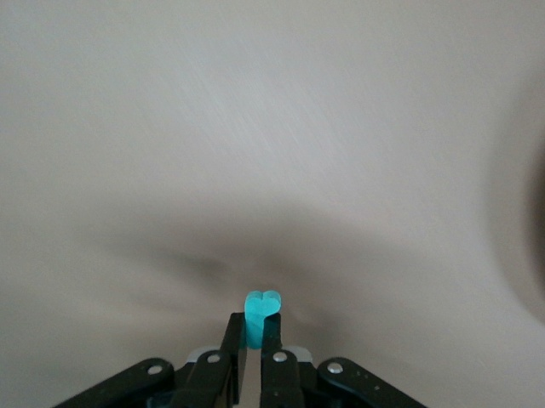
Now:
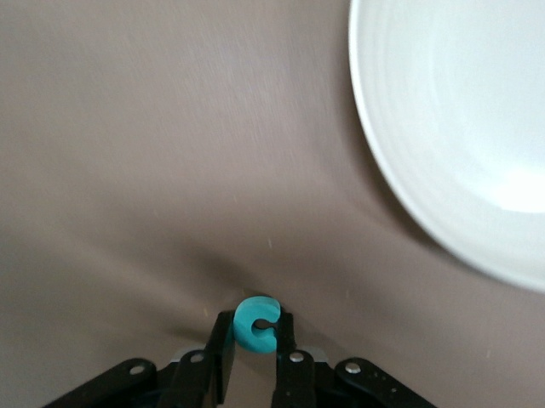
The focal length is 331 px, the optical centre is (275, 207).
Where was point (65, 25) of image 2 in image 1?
[310, 210]
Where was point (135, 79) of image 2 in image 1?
[367, 245]
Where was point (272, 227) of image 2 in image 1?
[480, 347]
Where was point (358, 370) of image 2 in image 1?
on the gripper
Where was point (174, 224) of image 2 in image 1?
[402, 353]
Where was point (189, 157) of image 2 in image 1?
[412, 300]
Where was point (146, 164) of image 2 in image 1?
[378, 309]
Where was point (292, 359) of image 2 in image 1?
on the gripper
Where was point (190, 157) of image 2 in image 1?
[413, 300]
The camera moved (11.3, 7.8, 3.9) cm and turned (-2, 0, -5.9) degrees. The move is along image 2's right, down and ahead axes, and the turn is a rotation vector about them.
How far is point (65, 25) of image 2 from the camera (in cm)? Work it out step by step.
Same point in image 1: (310, 210)
Lens distortion: small
With the camera's turn undone = (310, 210) rotated by (2, 0, 5.9) degrees = (310, 202)
Shift in x = 310 − 65 = 245 px
Pixels from centre = 310 − 275 = 35 px
Depth = (focal length × move right − pixels from centre × move ahead) / shift = (331 × 11.3 − 35 × 3.9) / 245 = (3740.3 − 136.5) / 245 = 3603.8 / 245 = 14.7 cm
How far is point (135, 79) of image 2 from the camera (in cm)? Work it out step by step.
Same point in image 1: (367, 245)
Lens distortion: small
With the camera's turn undone = (367, 245) rotated by (2, 0, 5.9) degrees = (363, 243)
Shift in x = 363 − 135 = 228 px
Pixels from centre = 363 − 275 = 88 px
Depth = (focal length × move right − pixels from centre × move ahead) / shift = (331 × 11.3 − 88 × 3.9) / 228 = (3740.3 − 343.2) / 228 = 3397.1 / 228 = 14.9 cm
